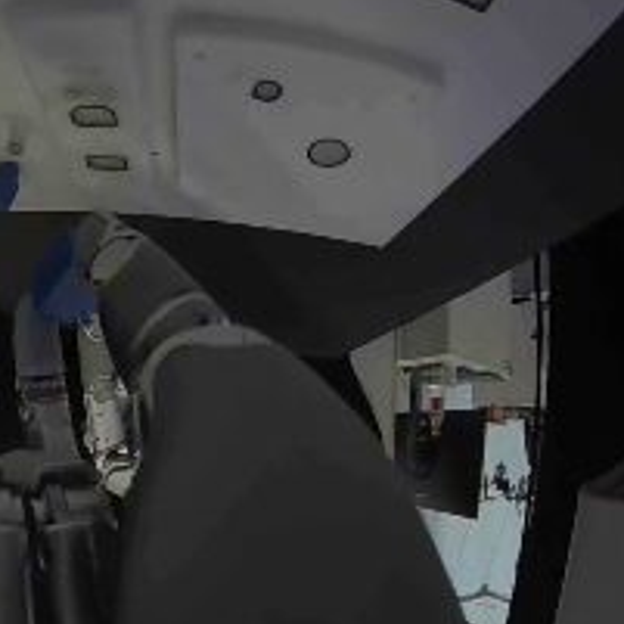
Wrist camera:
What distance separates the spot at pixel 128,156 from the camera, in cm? Approx. 21.8 centimeters.
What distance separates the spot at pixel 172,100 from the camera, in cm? Approx. 19.3 centimeters.
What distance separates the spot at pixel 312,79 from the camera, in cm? Approx. 17.8 centimeters.
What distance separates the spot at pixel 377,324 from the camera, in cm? Approx. 55.1 centimeters.
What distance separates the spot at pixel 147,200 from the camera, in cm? Approx. 27.3 centimeters.
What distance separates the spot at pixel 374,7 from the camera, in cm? Approx. 15.3 centimeters.
